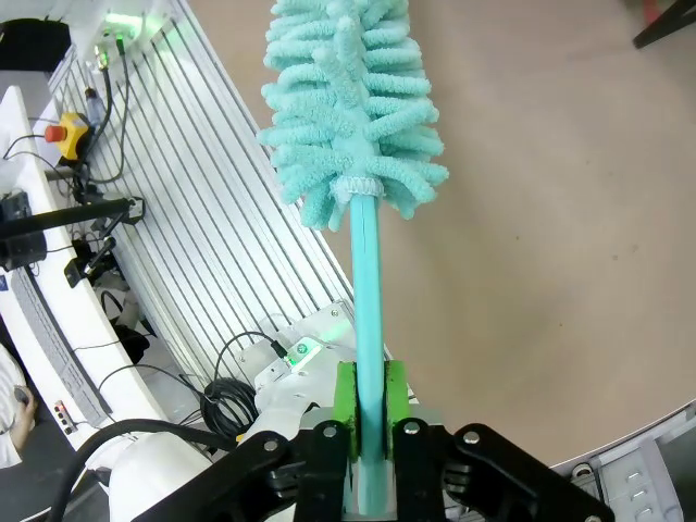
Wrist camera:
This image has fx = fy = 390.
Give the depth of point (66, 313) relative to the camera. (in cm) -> 69 centimeters
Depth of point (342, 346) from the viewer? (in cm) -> 59 centimeters
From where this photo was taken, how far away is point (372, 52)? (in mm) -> 136 millimeters
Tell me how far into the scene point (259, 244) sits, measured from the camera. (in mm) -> 608 millimeters
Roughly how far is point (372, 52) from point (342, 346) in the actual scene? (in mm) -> 499 millimeters
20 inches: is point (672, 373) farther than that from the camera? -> no
